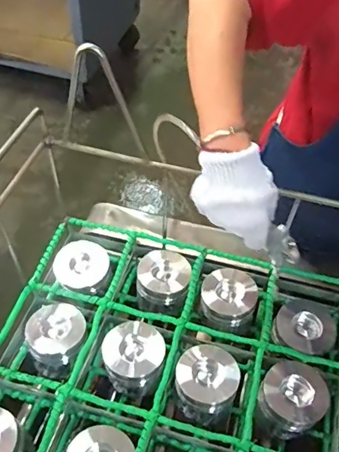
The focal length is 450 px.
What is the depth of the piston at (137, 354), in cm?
70.2
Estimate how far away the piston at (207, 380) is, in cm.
68.7
